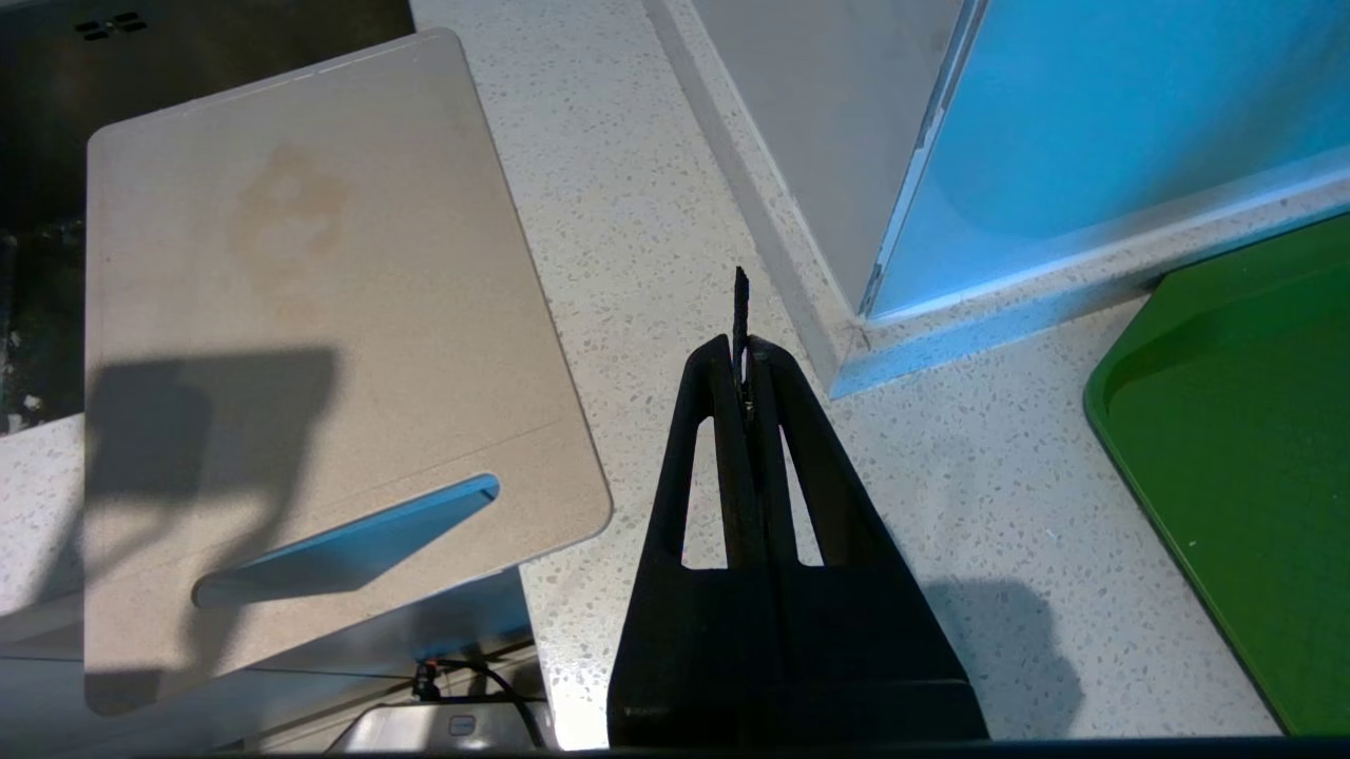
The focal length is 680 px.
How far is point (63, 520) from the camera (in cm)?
33.3
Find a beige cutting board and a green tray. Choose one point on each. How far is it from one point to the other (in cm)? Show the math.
Beige cutting board: pixel (305, 347), depth ~ 36.9 cm
Green tray: pixel (1245, 453), depth ~ 32.3 cm
Difference in the image plane ~ 48.1 cm
Depth difference = 36.9 - 32.3 = 4.6 cm
Distance = sqrt(difference in the image plane**2 + depth difference**2) = sqrt(48.1**2 + 4.6**2) = 48.3 cm
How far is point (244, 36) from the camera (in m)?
0.611
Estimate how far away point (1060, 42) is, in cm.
20.4
